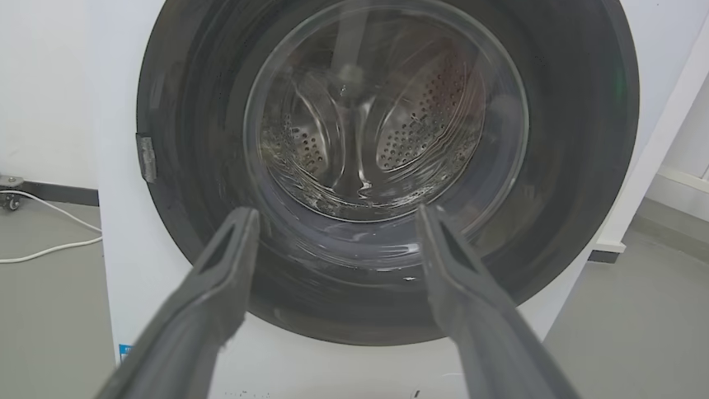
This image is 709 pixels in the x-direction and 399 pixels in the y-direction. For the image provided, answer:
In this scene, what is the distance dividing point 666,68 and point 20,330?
105.5 cm

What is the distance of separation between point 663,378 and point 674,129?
2.256ft

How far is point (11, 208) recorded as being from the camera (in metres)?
1.02

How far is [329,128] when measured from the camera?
1.583 feet

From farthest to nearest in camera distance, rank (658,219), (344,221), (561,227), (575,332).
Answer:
(658,219) → (575,332) → (344,221) → (561,227)

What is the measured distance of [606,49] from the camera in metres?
0.36

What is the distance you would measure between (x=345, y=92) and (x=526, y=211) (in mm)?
243

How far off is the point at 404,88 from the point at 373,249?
0.20m

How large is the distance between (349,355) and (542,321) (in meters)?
0.28

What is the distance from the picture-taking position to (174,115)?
0.38 metres

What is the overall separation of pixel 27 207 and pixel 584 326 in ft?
4.81

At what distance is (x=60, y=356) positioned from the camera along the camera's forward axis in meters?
0.69

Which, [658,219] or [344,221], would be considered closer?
[344,221]

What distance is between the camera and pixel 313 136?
0.49 metres

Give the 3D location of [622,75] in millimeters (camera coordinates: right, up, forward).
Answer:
(248, 115, 372)

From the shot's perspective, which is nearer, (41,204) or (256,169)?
(256,169)

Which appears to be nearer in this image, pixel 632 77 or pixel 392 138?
pixel 632 77

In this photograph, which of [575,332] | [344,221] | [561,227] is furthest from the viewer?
[575,332]

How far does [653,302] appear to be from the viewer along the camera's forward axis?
1.14m

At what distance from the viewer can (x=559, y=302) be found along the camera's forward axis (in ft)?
1.88

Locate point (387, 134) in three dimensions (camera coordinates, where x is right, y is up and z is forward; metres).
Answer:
(0.040, 0.080, 0.497)

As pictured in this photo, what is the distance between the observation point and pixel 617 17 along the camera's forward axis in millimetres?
349

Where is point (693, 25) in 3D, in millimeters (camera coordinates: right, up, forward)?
(347, 177, 404)
